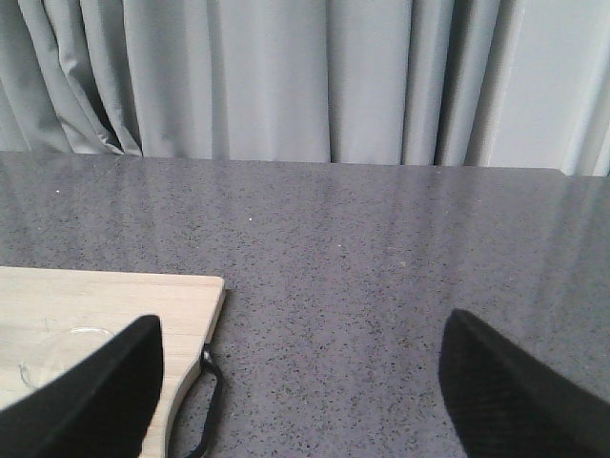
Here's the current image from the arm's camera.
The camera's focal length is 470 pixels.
Does the surface at (x=67, y=151) fall at a range of less than 30 centimetres from the camera? (yes/no) Answer: no
Checking: how far is the surface at (x=345, y=261) from my camera right now? (in centimetres) Answer: about 48.7 centimetres
Estimate the distance from the camera to the surface at (x=81, y=379). (in centimetres) Answer: about 8.3 centimetres
Determine whether the surface at (x=102, y=185) is positioned farther from the camera than the surface at (x=194, y=440). (yes/no) Answer: yes
